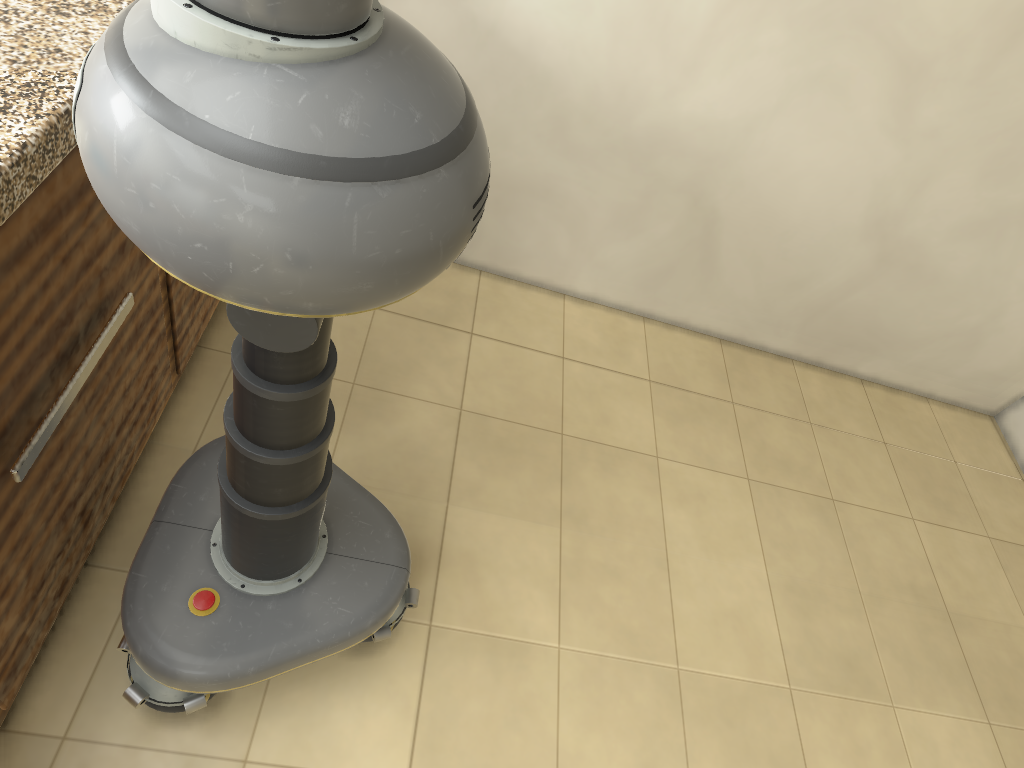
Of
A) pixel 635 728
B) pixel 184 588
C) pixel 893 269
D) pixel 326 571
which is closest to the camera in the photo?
pixel 184 588

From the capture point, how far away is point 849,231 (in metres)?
2.026

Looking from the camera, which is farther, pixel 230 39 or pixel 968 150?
pixel 968 150

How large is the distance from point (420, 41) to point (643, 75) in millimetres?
1331

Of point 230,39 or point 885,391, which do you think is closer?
point 230,39

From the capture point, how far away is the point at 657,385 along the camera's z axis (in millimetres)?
2145

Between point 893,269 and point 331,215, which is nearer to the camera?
point 331,215

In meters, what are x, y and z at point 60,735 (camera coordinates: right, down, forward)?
(-0.775, 0.603, 1.139)

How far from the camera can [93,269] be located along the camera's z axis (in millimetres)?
1007

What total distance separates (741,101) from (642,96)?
0.852ft

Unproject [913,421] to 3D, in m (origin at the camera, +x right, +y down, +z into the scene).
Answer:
(1.483, 0.138, 2.451)

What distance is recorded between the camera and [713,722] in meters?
1.508

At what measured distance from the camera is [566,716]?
141.7 cm

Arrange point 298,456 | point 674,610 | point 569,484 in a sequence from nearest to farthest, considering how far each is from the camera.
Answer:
1. point 298,456
2. point 674,610
3. point 569,484

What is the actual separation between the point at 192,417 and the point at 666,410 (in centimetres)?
134.6

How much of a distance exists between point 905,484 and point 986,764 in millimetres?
842

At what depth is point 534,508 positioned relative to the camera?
171.4 centimetres

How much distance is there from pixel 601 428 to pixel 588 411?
0.066 m

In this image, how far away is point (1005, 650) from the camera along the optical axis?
1906 mm

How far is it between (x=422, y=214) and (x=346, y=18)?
144mm

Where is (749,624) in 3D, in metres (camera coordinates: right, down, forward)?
(0.607, 0.615, 1.697)

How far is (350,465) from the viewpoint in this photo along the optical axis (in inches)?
64.10

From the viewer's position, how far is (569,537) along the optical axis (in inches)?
66.64
